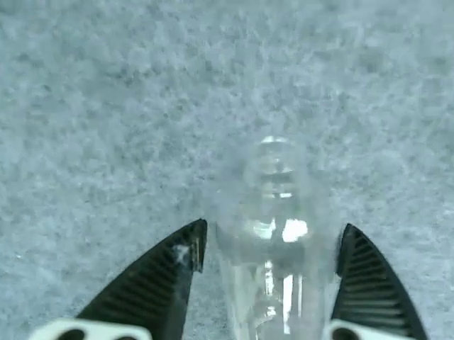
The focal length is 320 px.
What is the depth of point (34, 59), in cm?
10.9
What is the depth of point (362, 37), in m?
0.096
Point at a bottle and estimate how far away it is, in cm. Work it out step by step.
Pixel: (274, 237)
Opposite edges: (214, 238), (335, 238)
Span in pixels = 335 − 214 = 121 px
Actual span ≈ 4.9 cm
Depth = focal length × actual span / span in pixels = 320 × 4.9 / 121 = 13.0 cm
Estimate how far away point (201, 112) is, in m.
0.112
